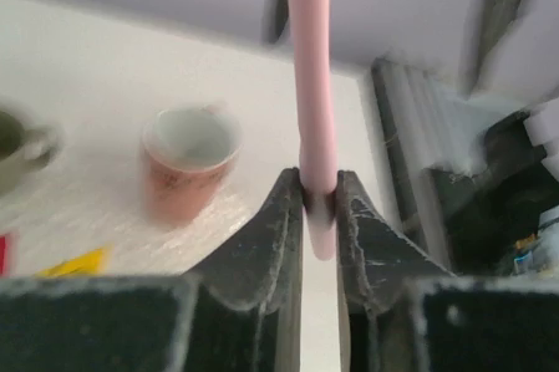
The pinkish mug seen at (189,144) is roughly 0.064m across.
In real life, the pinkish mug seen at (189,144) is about 0.094m long.
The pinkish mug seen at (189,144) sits 0.434m from the camera.
